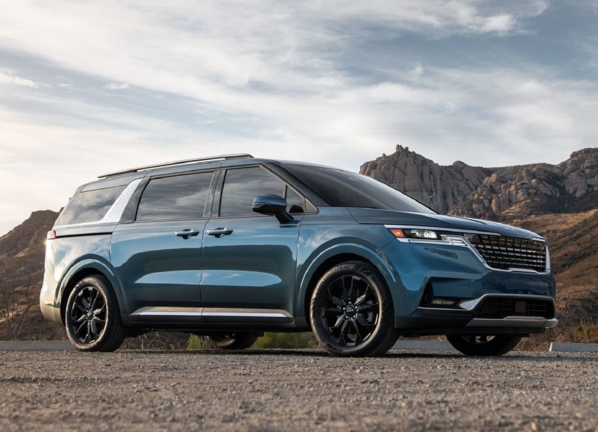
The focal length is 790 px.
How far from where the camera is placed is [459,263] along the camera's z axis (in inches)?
267

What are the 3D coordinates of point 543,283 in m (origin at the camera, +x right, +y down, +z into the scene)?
(2.31, 0.64, 7.46)

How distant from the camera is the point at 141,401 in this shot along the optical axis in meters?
3.95

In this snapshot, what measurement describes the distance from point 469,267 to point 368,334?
1.05 m

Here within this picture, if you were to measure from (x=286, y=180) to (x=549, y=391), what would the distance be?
3929 mm

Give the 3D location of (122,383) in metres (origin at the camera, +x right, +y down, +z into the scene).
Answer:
(-1.09, 1.03, 4.87)

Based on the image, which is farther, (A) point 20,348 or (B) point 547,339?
(B) point 547,339

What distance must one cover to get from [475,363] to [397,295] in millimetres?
863

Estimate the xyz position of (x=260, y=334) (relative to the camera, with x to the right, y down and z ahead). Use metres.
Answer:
(-0.48, 1.45, 9.70)

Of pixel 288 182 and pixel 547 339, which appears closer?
pixel 288 182

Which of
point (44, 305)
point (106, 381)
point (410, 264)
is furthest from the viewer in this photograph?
point (44, 305)

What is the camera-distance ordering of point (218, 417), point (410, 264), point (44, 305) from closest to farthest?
1. point (218, 417)
2. point (410, 264)
3. point (44, 305)

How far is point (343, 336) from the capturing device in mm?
6988

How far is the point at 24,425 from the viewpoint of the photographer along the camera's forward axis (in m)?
3.24

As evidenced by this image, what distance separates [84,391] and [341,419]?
1.75m

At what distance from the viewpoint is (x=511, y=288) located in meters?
7.04

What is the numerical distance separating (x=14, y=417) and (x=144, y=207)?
5531 millimetres

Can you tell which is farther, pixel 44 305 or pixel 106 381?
pixel 44 305

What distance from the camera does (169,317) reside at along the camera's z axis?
8.13 meters

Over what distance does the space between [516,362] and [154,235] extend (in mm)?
3921

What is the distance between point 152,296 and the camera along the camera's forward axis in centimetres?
830

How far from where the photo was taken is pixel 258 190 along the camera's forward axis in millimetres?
7953

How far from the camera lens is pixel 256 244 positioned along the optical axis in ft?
24.7
